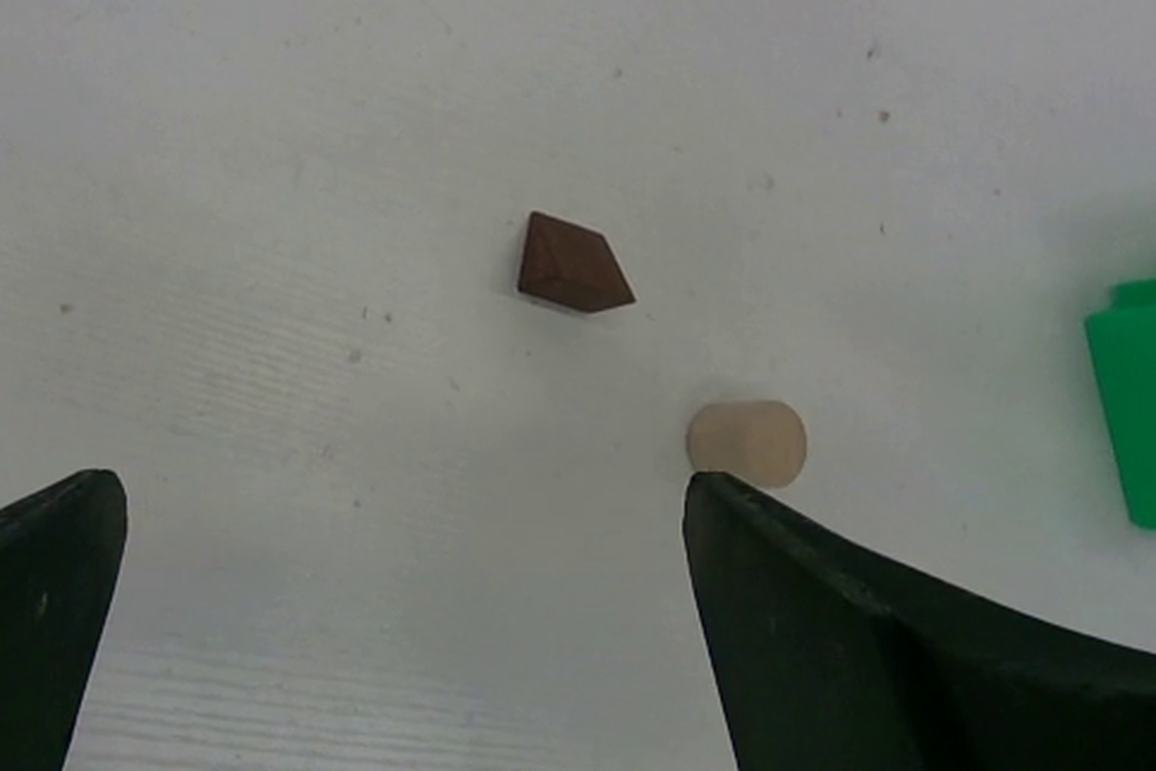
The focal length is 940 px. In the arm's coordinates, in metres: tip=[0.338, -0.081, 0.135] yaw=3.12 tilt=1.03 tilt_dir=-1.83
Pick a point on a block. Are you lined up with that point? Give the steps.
Block: pixel (573, 262)
Spot straight below the gripper: (245, 529)
Error right in the picture ≈ 0.098 m
Error up in the picture ≈ 0.085 m
Picture right, in the arm's axes = (cos(yaw), sin(yaw)) = (cos(3.12), sin(3.12)) = (-1.000, 0.022)
Picture up, in the arm's axes = (-sin(yaw), cos(yaw)) = (-0.022, -1.000)
Move = error right · picture right + error up · picture up = 0.098 · (-1.000, 0.022) + 0.085 · (-0.022, -1.000) = (-0.100, -0.083) m
Target = tip + move = (0.338, -0.081) + (-0.100, -0.083) = (0.238, -0.164) m
Length of the move = √((-0.100)² + (-0.083)²) = 0.130 m
Lined up (within 0.02 m)? 0.130 ≥ 0.02, so no
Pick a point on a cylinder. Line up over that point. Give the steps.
Cylinder: pixel (747, 441)
Spot straight below the gripper: (245, 529)
Error right in the picture ≈ 0.158 m
Error up in the picture ≈ 0.028 m
Picture right, in the arm's axes = (cos(yaw), sin(yaw)) = (cos(3.12), sin(3.12)) = (-1.000, 0.022)
Picture up, in the arm's axes = (-sin(yaw), cos(yaw)) = (-0.022, -1.000)
Move = error right · picture right + error up · picture up = 0.158 · (-1.000, 0.022) + 0.028 · (-0.022, -1.000) = (-0.159, -0.025) m
Target = tip + move = (0.338, -0.081) + (-0.159, -0.025) = (0.179, -0.106) m
Length of the move = √((-0.159)² + (-0.025)²) = 0.161 m
Lined up to begin with (within 0.02 m)? 0.161 ≥ 0.02, so no
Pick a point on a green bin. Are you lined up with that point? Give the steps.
Green bin: pixel (1150, 401)
Spot straight below the gripper: (245, 529)
Error right in the picture ≈ 0.386 m
Error up in the picture ≈ 0.054 m
Picture right, in the arm's axes = (cos(yaw), sin(yaw)) = (cos(3.12), sin(3.12)) = (-1.000, 0.022)
Picture up, in the arm's axes = (-sin(yaw), cos(yaw)) = (-0.022, -1.000)
Move = error right · picture right + error up · picture up = 0.386 · (-1.000, 0.022) + 0.054 · (-0.022, -1.000) = (-0.387, -0.046) m
Target = tip + move = (0.338, -0.081) + (-0.387, -0.046) = (-0.049, -0.127) m
Length of the move = √((-0.387)² + (-0.046)²) = 0.390 m
Lined up (within 0.02 m)? 0.390 ≥ 0.02, so no
